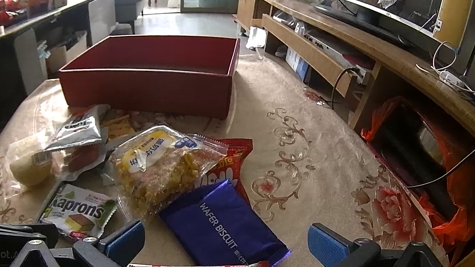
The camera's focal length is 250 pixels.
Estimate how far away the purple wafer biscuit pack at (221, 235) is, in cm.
22.2
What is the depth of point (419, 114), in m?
0.393
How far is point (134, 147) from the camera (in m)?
0.242
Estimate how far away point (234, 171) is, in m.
0.253
